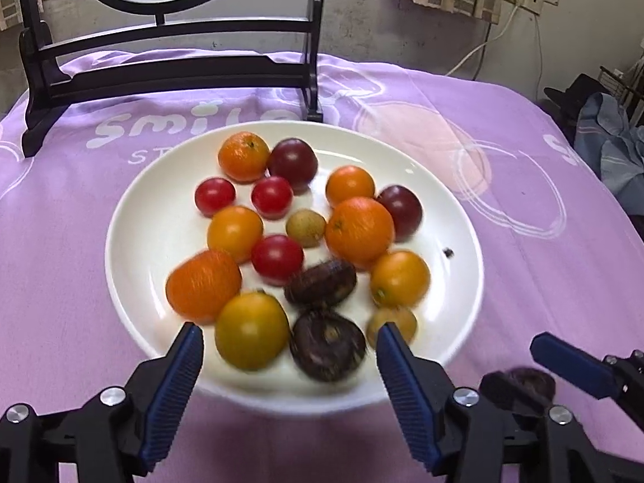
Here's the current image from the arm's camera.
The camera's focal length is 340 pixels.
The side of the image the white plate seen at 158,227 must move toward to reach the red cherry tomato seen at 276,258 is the right.
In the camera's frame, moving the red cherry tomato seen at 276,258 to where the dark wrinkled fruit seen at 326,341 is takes 26 millimeters right, 42 millimeters down and 30 millimeters back.
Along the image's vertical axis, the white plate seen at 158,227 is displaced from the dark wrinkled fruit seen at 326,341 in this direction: up.
